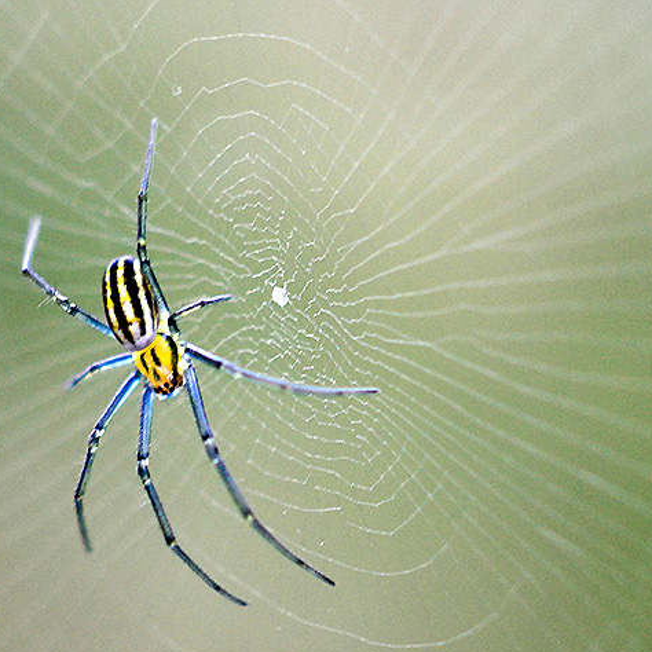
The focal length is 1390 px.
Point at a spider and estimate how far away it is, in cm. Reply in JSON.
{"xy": [158, 374], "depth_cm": 14.6}
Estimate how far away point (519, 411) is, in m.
0.168
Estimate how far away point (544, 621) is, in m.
0.165
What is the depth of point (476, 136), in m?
0.161
